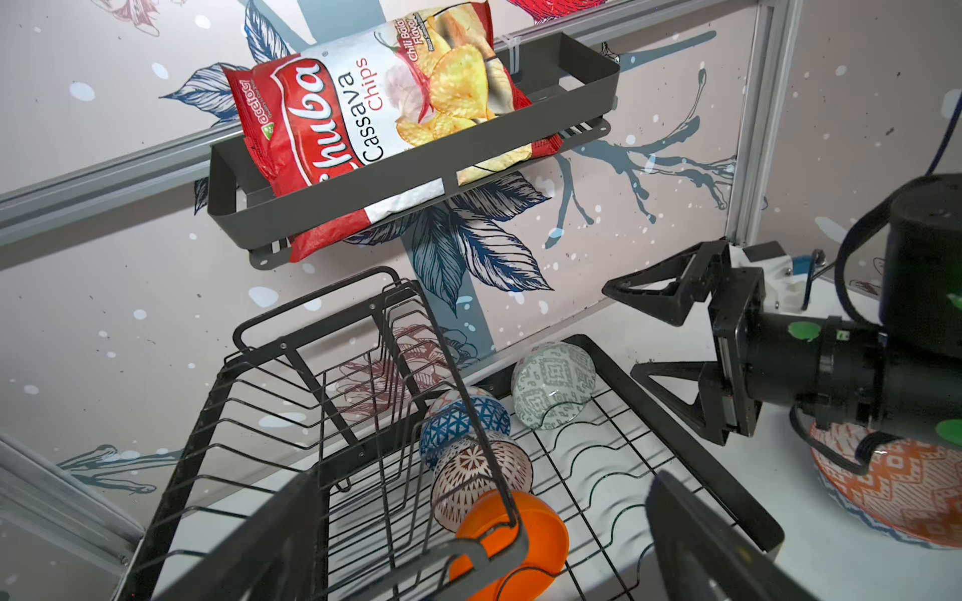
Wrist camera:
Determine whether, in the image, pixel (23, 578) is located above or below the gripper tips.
Pixel (23, 578) appears below the gripper tips in the image.
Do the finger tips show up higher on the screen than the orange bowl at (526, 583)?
Yes.
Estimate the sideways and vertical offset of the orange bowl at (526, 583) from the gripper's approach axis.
The sideways and vertical offset from the gripper's axis to the orange bowl at (526, 583) is 47 mm to the right and 287 mm down.
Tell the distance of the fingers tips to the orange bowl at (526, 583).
The fingertips are 311 mm from the orange bowl at (526, 583).
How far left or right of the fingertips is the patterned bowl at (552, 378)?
Just about 111 mm to the right.
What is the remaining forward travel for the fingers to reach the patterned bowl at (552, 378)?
Around 323 mm to go.
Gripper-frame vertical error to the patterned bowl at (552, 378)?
The gripper's vertical error to the patterned bowl at (552, 378), expressed in its own frame, is 235 mm down.
